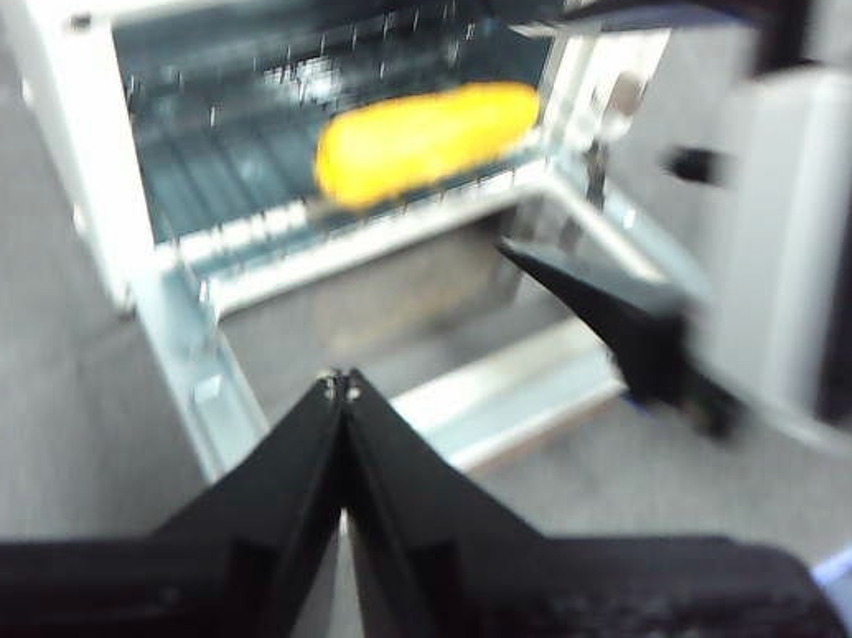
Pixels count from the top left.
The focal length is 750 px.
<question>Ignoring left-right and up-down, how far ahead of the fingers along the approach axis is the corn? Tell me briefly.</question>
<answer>26.9 centimetres more.</answer>
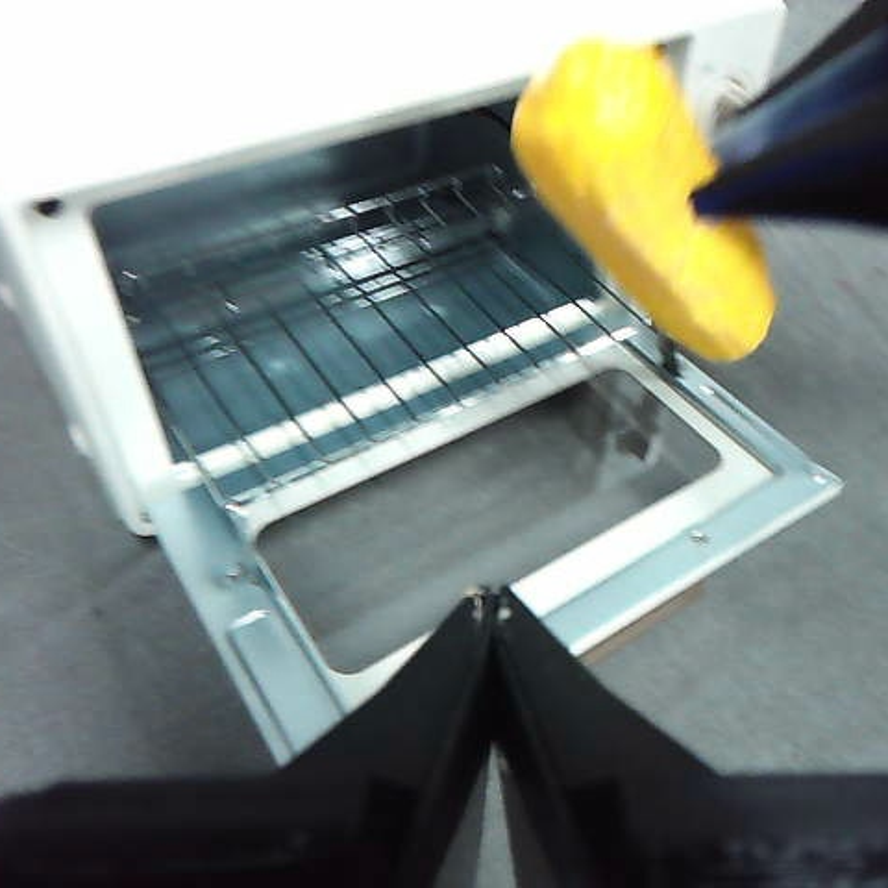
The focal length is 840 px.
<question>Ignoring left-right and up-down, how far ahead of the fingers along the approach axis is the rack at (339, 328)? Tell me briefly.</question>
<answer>37.6 centimetres more.</answer>
